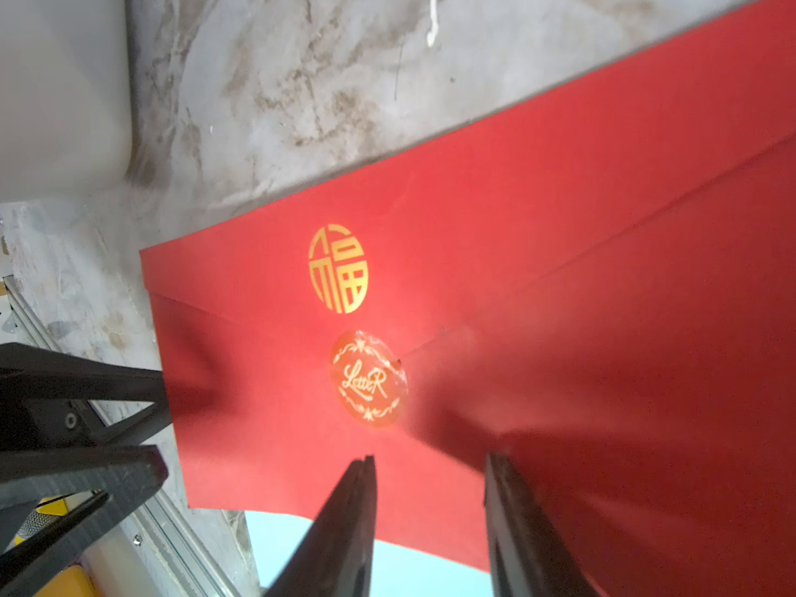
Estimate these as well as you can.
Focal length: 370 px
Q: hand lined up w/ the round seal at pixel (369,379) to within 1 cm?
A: No.
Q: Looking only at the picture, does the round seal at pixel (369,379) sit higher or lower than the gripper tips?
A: In the picture, the round seal at pixel (369,379) appears higher than the gripper tips.
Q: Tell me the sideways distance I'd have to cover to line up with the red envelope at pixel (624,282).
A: Looks like 0.04 m right.
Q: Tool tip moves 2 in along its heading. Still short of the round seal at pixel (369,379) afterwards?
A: No.
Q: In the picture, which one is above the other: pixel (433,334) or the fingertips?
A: In the picture, pixel (433,334) is above the fingertips.
